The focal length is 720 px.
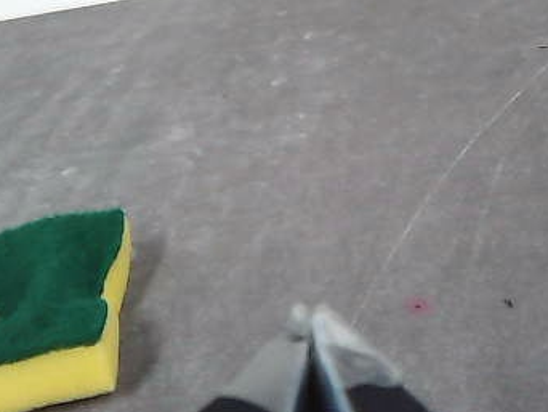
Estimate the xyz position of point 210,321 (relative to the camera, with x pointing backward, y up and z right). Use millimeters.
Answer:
(-331, -52, -29)

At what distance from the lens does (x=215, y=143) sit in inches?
18.68

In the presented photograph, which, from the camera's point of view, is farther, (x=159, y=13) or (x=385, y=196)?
(x=159, y=13)

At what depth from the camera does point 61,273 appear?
331mm

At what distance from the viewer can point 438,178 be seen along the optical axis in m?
0.382

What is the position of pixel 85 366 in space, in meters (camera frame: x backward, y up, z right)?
(-0.298, -0.065, -0.076)

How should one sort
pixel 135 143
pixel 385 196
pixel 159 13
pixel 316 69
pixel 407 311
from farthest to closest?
pixel 159 13, pixel 316 69, pixel 135 143, pixel 385 196, pixel 407 311

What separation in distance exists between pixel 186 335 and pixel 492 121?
0.720 ft

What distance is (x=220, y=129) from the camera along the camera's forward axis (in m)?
0.489

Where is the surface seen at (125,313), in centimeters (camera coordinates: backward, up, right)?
(-35.1, -5.1, -7.1)

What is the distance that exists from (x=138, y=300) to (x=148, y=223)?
67 mm

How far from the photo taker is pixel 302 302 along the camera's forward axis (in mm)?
327

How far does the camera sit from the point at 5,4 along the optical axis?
83.6 cm

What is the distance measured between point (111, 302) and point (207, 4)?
1.520 ft

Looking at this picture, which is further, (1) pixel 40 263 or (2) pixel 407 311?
(1) pixel 40 263

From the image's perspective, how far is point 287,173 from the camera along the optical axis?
16.58 inches

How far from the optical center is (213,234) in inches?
15.27

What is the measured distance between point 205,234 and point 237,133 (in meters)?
0.109

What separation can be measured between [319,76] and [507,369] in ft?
1.001

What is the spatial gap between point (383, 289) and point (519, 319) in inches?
2.39

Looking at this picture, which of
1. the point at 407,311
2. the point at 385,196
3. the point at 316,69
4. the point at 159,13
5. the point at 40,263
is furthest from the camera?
the point at 159,13

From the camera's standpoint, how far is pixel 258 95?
1.704 ft

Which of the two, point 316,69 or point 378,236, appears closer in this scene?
point 378,236
